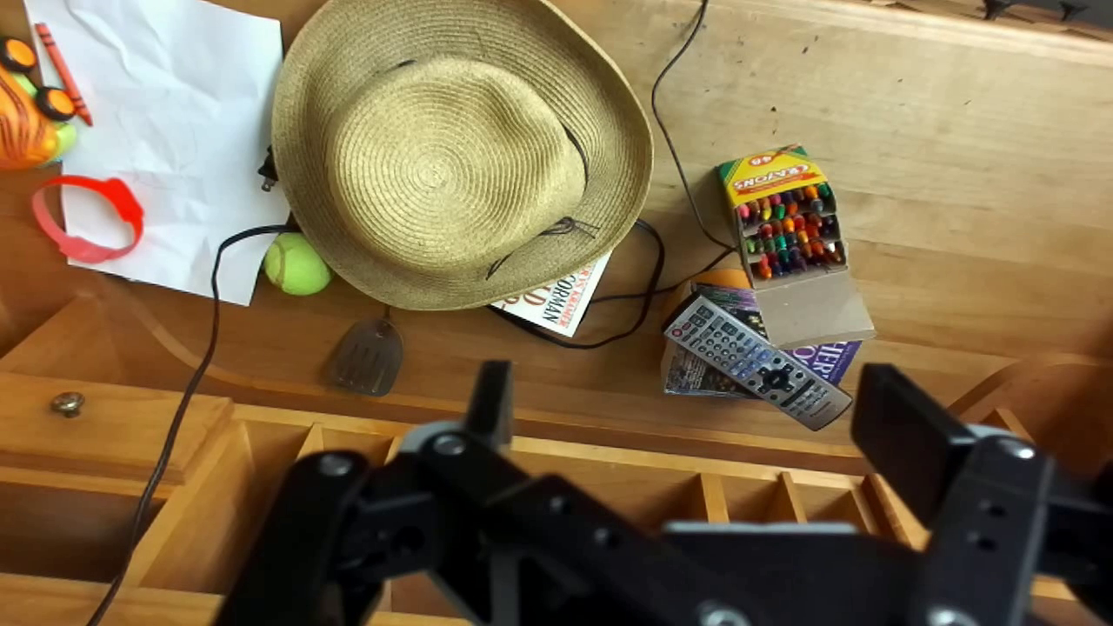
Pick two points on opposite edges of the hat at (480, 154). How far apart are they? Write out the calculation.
True size ≈ 32.5 cm
Endpoints: (275, 154), (651, 154)
Apparent size = 651 - 275 = 376 px
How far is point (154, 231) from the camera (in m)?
0.611
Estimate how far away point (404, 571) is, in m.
0.115
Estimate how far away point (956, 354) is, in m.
0.688
